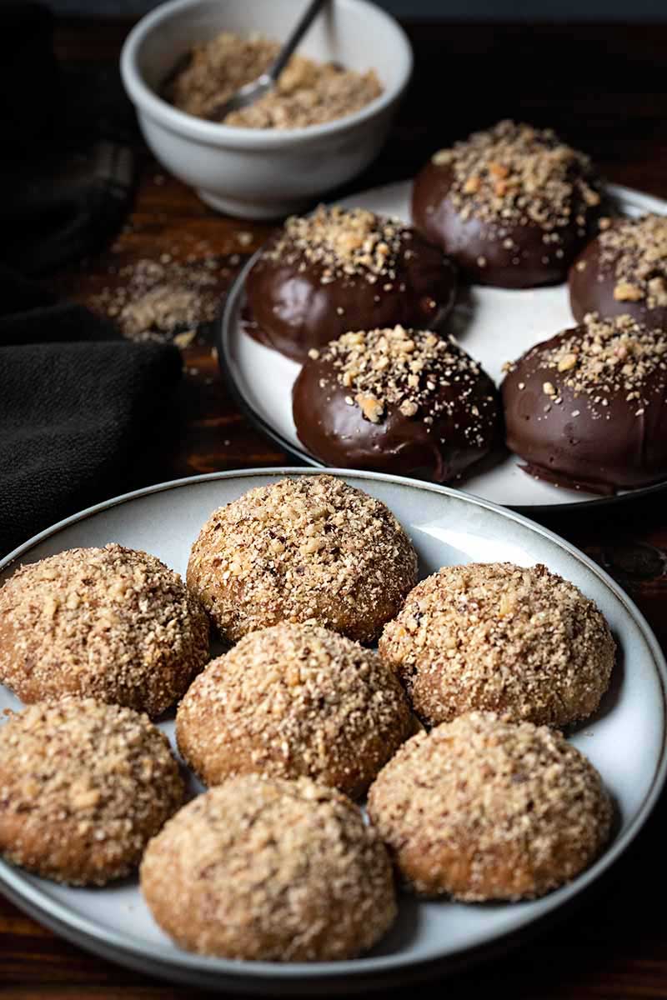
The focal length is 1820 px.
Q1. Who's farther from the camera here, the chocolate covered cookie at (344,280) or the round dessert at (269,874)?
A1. The chocolate covered cookie

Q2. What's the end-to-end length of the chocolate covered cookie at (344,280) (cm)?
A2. 6.9 centimetres

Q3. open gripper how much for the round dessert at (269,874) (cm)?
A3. 5.9 centimetres

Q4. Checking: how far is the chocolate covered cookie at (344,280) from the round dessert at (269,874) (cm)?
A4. 24.8 centimetres

